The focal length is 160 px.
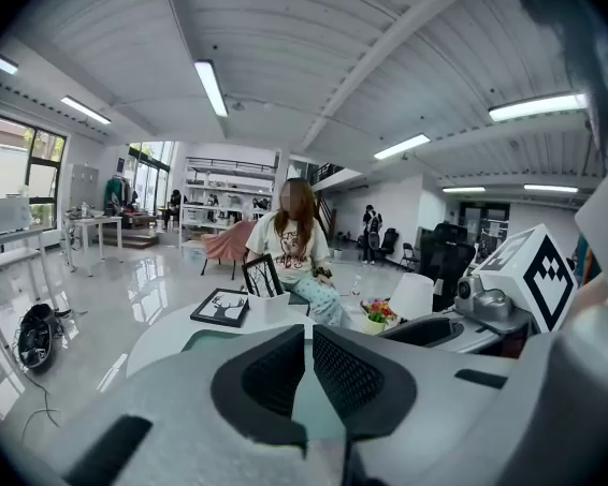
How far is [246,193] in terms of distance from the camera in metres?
3.377

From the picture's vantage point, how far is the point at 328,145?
11.639 feet

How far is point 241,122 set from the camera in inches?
111.38

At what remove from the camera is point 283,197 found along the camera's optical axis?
100.2 centimetres

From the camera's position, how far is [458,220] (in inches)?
172.18

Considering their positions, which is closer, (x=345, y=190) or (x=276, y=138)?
(x=276, y=138)

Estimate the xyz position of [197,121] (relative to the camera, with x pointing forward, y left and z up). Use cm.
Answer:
(253.7, 218.9, 248.5)

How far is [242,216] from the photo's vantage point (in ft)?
11.233

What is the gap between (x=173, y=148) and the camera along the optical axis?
385.8 centimetres

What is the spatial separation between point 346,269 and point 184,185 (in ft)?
13.228

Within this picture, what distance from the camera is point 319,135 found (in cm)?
315.2

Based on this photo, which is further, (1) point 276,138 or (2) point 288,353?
(1) point 276,138

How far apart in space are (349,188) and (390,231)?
230.6cm

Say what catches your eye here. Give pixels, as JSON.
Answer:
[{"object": "white ribbed ceiling", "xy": [319, 48]}]

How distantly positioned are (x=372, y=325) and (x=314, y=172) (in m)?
5.389

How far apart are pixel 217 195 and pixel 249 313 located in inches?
135.54

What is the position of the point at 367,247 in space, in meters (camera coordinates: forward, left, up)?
(4.501, -1.849, -0.120)

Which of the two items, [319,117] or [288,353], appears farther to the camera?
[319,117]
